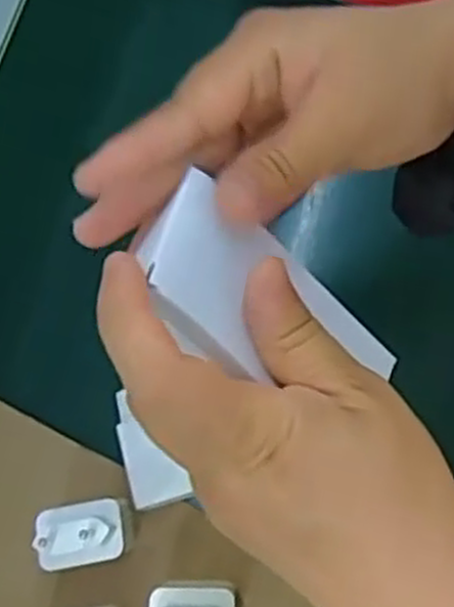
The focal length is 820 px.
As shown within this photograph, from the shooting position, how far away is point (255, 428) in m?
0.218

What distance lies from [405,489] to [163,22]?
639mm

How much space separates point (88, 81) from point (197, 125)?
60.1 centimetres

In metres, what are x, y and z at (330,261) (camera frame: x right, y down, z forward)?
(0.061, -0.025, 0.471)

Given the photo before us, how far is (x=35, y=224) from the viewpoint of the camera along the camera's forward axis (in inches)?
33.16

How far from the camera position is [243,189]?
0.236 meters

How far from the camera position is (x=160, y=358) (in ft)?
0.700

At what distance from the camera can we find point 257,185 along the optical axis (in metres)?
0.238

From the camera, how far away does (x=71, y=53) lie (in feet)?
2.559

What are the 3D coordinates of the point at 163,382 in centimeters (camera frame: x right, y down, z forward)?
(-1.6, 2.0, 21.3)

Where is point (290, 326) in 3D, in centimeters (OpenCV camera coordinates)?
(1.9, 0.6, 23.8)

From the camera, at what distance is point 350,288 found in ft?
1.547

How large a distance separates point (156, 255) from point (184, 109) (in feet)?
0.143

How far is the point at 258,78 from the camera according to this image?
0.798 ft

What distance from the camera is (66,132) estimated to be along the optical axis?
0.826m

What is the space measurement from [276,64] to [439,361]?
26.8cm
